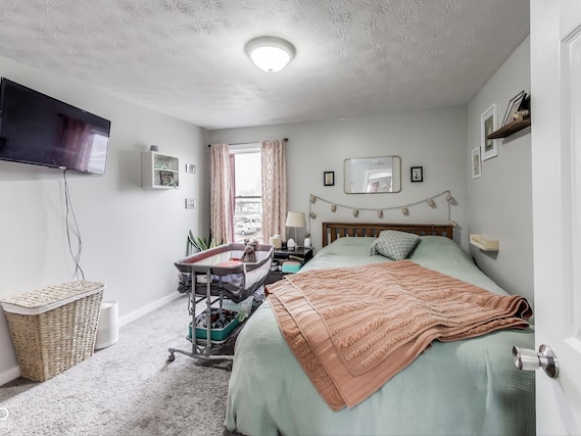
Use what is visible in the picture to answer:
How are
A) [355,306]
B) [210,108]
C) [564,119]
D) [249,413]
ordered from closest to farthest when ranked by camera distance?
[564,119] → [249,413] → [355,306] → [210,108]

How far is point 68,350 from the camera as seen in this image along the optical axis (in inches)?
87.0

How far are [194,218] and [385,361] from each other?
141 inches

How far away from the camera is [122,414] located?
173 centimetres

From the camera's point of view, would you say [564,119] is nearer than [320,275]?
Yes

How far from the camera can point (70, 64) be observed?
2.24m

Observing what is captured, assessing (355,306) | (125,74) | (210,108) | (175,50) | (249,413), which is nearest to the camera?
(249,413)

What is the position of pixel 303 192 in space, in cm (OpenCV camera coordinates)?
(19, -36, 398)

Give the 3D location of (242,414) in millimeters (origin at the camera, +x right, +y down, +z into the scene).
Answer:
(-231, 945, 1338)

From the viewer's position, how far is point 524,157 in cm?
192

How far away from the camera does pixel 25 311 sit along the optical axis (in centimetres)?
198

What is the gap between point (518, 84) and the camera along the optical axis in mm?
1995

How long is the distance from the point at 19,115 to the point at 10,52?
1.71 ft

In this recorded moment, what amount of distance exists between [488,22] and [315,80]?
1.32m

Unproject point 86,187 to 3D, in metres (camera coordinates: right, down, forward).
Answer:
(-1.93, -0.29, 2.65)

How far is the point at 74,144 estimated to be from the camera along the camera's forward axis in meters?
2.35

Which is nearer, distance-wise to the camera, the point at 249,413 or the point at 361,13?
the point at 249,413

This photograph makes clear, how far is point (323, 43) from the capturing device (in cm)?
195

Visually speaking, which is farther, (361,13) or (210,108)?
(210,108)

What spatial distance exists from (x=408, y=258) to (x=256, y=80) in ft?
7.61

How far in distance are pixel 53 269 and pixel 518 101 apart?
3.85 meters

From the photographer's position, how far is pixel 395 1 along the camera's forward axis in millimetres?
1545

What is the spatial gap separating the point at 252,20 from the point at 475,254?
311cm
